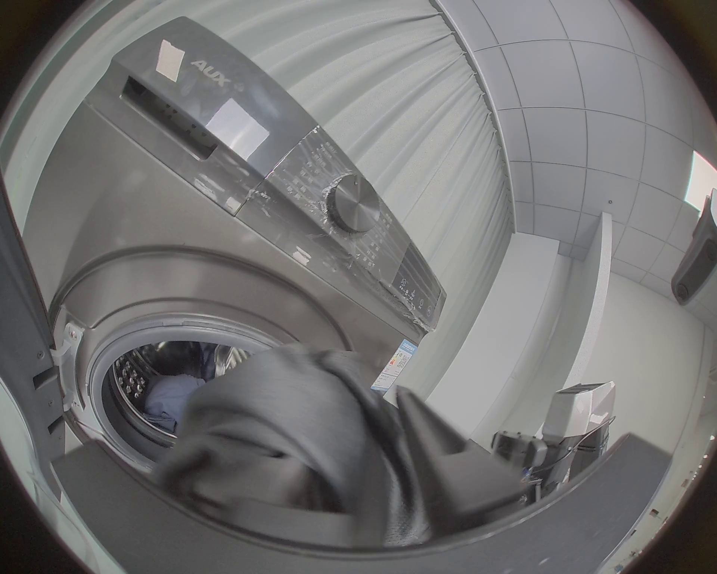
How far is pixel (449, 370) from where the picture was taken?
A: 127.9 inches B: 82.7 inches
B
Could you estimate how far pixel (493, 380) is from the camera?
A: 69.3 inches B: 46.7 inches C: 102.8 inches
A
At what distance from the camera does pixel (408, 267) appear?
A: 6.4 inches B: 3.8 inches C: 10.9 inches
C
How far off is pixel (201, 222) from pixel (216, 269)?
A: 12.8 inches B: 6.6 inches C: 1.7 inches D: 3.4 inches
C
